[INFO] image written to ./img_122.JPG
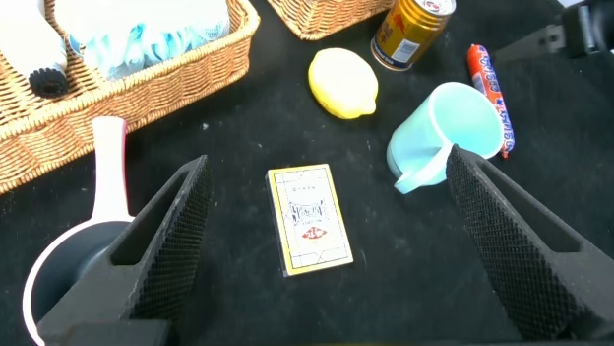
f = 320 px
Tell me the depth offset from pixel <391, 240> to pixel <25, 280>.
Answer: approximately -92 millimetres
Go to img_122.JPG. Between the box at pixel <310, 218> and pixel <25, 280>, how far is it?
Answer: approximately 222 millimetres
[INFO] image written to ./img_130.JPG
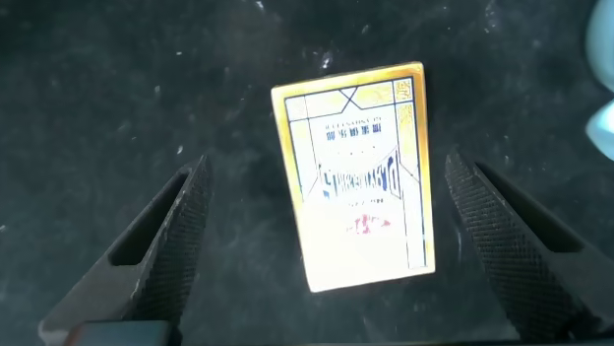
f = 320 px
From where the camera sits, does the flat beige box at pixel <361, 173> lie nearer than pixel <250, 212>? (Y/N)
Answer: Y
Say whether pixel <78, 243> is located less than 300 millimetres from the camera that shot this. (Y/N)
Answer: Y
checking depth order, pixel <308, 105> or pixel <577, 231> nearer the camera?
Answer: pixel <308, 105>
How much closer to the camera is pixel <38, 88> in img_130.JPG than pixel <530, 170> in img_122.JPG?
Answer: 274 millimetres
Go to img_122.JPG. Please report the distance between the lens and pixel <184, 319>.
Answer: approximately 248 millimetres
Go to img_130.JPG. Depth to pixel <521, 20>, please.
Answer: approximately 140 millimetres
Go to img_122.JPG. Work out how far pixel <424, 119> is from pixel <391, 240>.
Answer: approximately 123 millimetres
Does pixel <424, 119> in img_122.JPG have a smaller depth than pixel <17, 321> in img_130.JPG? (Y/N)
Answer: N
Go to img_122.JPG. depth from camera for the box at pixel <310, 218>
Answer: approximately 291 millimetres
